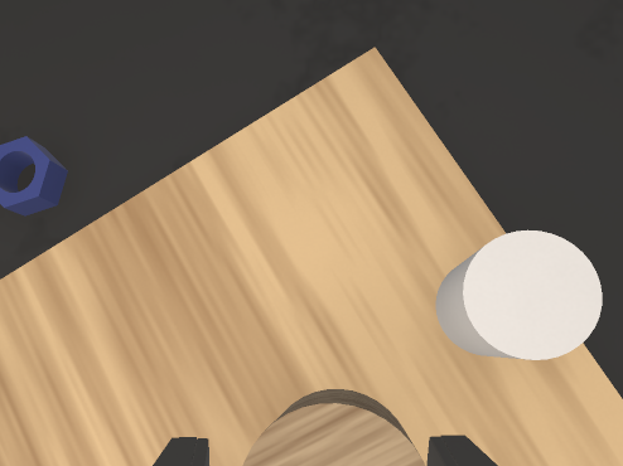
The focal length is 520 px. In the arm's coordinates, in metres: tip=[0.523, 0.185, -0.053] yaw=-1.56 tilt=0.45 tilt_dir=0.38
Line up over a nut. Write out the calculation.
Nut: at (10, 170)
Spot straight below the gripper: (321, 442)
Offset right in the image ≈ -0.095 m
Offset up in the image ≈ 0.072 m
Image right, in the arm's axes = (cos(yaw), sin(yaw)) = (cos(-1.56), sin(-1.56)) = (0.011, -1.000)
Image up, in the arm's axes = (-sin(yaw), cos(yaw)) = (1.000, 0.011)
Move = offset right × image right + offset up × image up = -0.095 × (0.011, -1.000) + 0.072 × (1.000, 0.011) = (0.071, 0.096) m
Target = tip + move = (0.523, 0.185) + (0.071, 0.096) = (0.594, 0.281) m
Distance to move = √(0.071² + 0.096²) = 0.119 m
Lined up to begin with (within 0.02 m)? 0.119 ≥ 0.02, so no
